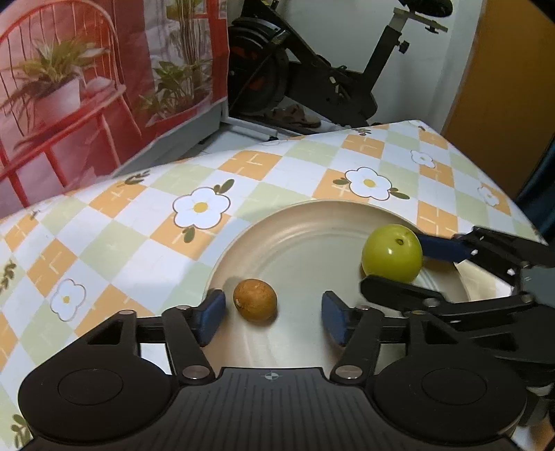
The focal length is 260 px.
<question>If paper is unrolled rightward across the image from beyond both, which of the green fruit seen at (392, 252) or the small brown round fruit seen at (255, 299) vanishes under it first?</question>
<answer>The small brown round fruit</answer>
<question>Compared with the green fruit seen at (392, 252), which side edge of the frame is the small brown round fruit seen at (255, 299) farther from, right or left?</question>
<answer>Right</answer>
